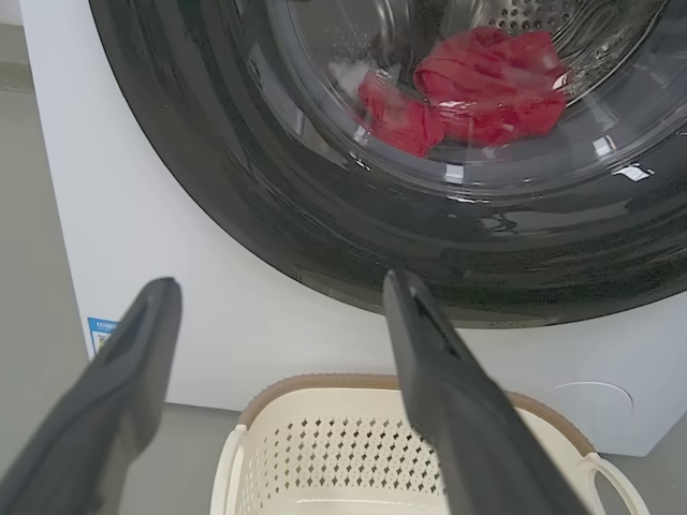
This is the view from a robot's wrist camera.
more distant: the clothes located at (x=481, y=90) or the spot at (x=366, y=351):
The spot at (x=366, y=351).
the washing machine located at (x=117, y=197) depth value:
37 centimetres.
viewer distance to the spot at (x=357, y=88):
40 centimetres.
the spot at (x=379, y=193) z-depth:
35 centimetres.
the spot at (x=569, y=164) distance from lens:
38 centimetres.
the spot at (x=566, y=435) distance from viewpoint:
44 centimetres.
